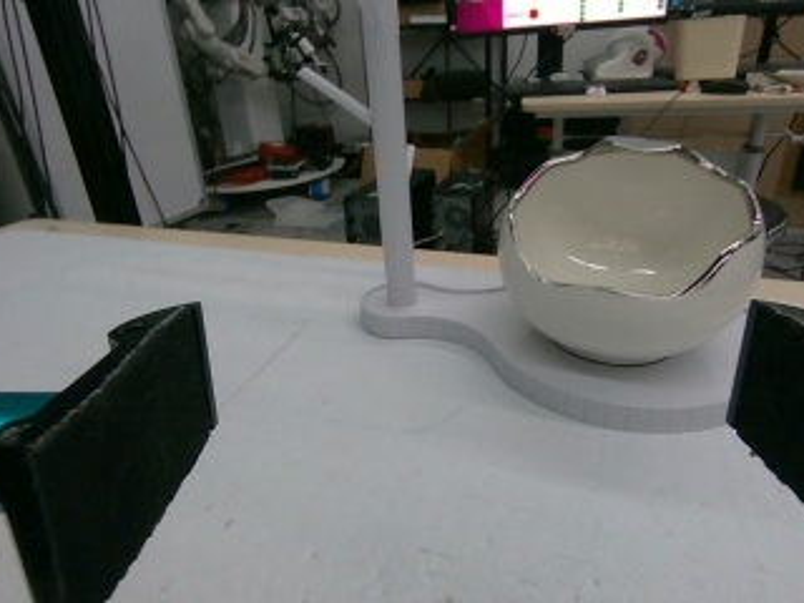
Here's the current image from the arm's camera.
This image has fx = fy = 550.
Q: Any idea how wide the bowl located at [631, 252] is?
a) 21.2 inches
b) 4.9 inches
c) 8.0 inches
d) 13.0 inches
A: b
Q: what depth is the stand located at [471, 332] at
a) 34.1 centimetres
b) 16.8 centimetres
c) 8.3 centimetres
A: a
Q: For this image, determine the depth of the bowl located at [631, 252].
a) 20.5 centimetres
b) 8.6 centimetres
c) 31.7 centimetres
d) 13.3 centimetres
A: c
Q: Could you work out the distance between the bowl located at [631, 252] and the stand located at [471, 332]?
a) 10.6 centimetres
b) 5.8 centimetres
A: a
